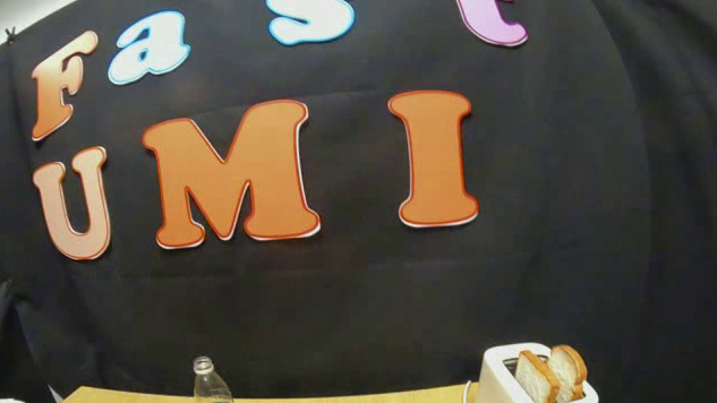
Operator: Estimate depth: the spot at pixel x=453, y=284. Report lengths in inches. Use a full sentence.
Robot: Looking through the camera, the spot at pixel x=453, y=284 is about 27.5 inches away.
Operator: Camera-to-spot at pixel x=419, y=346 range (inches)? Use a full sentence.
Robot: The range from the camera to the spot at pixel x=419, y=346 is 27.5 inches.
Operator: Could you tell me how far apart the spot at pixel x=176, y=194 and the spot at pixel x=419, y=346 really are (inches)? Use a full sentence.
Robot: Measured in 3D, the distance from the spot at pixel x=176, y=194 to the spot at pixel x=419, y=346 is 24.9 inches.
